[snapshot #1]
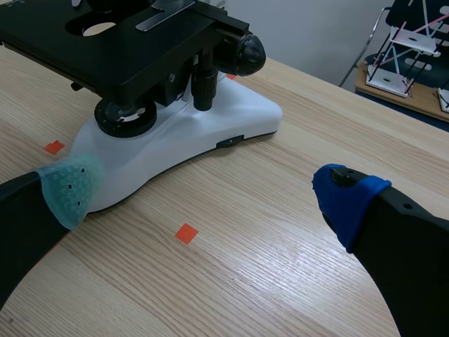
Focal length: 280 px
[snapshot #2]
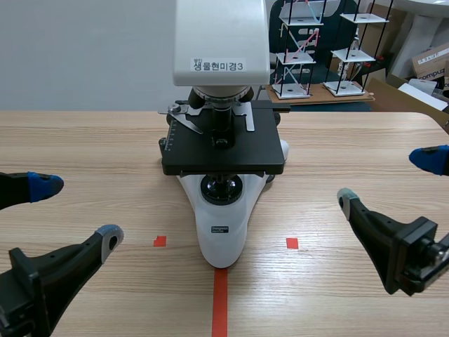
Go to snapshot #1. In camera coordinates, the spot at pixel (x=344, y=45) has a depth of 120 cm.
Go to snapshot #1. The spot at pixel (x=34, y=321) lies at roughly 24 cm from the camera.
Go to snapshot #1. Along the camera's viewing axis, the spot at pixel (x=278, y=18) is 128 cm out.
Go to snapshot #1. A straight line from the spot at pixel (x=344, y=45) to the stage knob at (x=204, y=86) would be 116 cm long.
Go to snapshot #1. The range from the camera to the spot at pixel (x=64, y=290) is 26 cm.
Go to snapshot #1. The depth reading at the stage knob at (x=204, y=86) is 28 cm.
